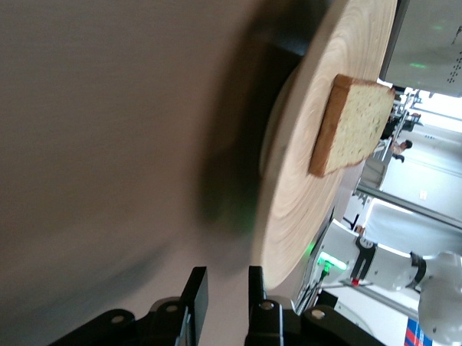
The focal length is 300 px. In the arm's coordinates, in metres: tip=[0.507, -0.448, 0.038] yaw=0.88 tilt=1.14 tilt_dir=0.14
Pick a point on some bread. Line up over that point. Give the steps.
Bread: at (360, 105)
Where the gripper would land: (171, 249)
Error right in the picture ≈ 0.187 m
Error up in the picture ≈ 0.022 m
Picture right, in the arm's axes = (cos(yaw), sin(yaw)) = (cos(0.88), sin(0.88)) = (0.637, 0.771)
Picture up, in the arm's axes = (-sin(yaw), cos(yaw)) = (-0.771, 0.637)
Move = error right · picture right + error up · picture up = 0.187 · (0.637, 0.771) + 0.022 · (-0.771, 0.637) = (0.102, 0.158) m
Goal = tip + move = (0.507, -0.448) + (0.102, 0.158) = (0.609, -0.290) m
Distance to move = √(0.102² + 0.158²) = 0.188 m
Lined up before moving (within 0.02 m)? 0.188 ≥ 0.02, so no
